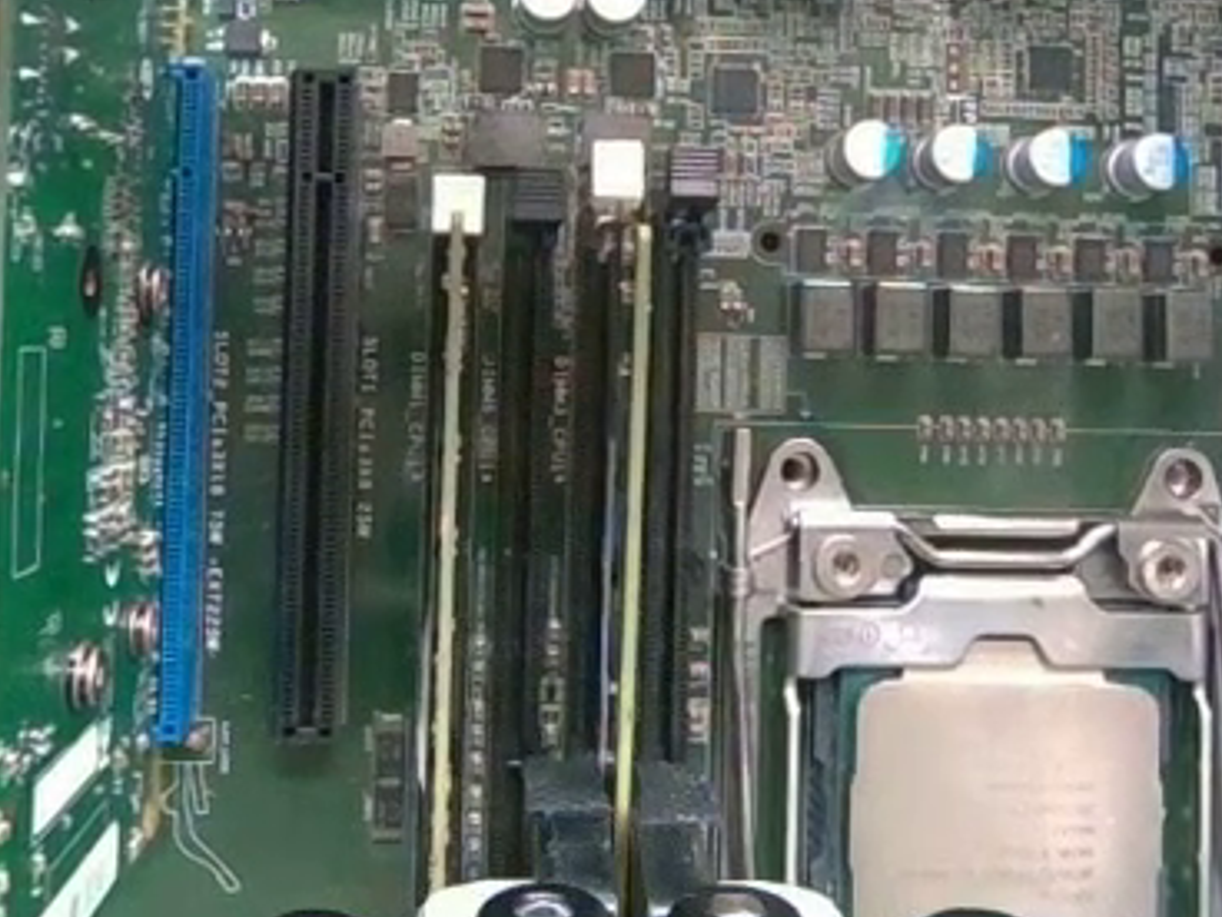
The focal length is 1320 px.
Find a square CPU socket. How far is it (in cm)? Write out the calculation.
Location: (1007, 779)
Edge pixels: (852, 797), (1164, 801)
Size in pixels = √((1164 - 852)² + (801 - 797)²) = 312 px
Actual size ≈ 4.4 cm
Distance = focal length · actual size / size in pixels = 1320 · 4.4 / 312 = 18.6 cm
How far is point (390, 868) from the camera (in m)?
0.182
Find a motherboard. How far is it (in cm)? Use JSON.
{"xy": [904, 28], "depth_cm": 18.9}
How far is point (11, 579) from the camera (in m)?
0.117
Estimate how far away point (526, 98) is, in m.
0.186
